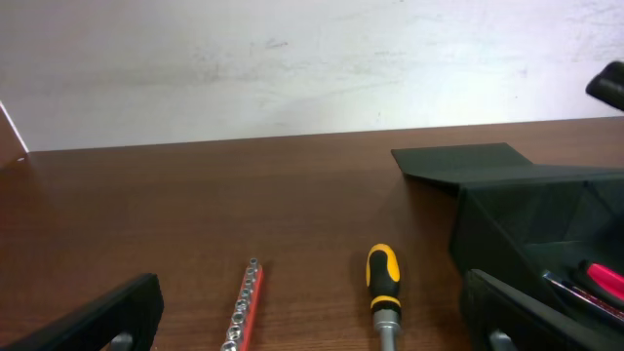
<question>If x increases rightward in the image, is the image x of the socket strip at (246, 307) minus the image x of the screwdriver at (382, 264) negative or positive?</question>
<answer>negative</answer>
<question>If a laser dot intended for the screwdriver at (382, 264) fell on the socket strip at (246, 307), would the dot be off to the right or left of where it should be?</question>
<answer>left</answer>
